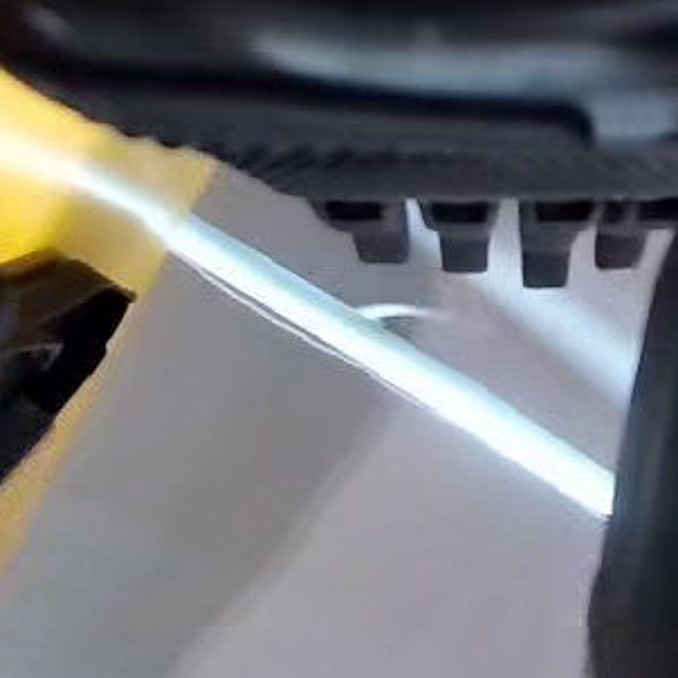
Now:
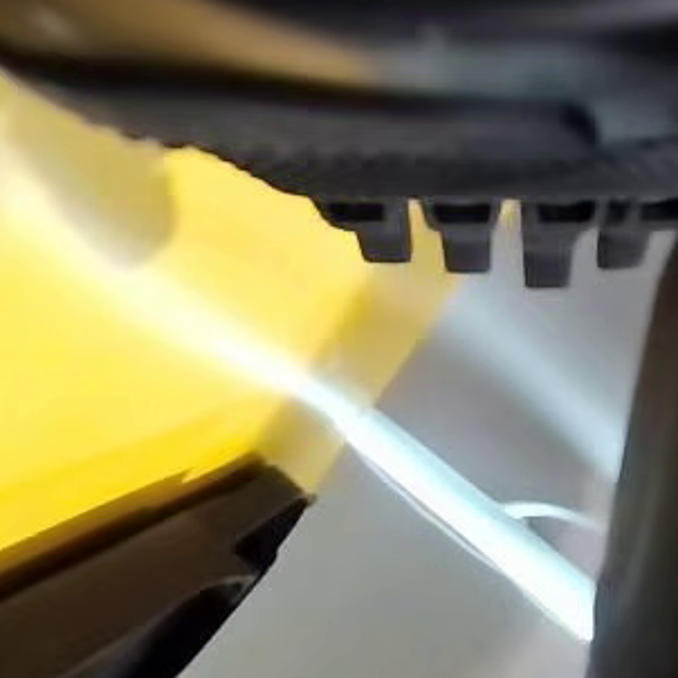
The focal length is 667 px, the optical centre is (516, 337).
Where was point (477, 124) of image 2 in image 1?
on the gripper
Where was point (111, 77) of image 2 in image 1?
on the gripper
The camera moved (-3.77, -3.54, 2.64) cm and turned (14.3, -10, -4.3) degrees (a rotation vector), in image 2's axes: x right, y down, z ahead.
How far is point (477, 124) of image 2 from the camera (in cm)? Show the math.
Match in image 1: it moves with the camera, so can't triangulate
Estimated depth ~ 5.6 cm
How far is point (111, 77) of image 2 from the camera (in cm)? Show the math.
Match in image 1: it moves with the camera, so can't triangulate
Estimated depth ~ 5.2 cm
